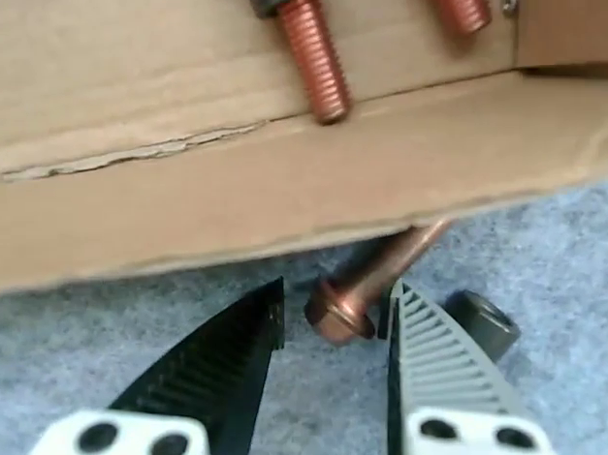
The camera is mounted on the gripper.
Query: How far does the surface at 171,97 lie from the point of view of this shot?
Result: approx. 9.9 cm
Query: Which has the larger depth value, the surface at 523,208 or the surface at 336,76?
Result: the surface at 523,208
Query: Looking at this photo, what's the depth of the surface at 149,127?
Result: approx. 10.2 cm
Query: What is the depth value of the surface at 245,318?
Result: approx. 10.9 cm
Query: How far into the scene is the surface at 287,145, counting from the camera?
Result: approx. 8.8 cm
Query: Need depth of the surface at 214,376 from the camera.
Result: approx. 9.0 cm
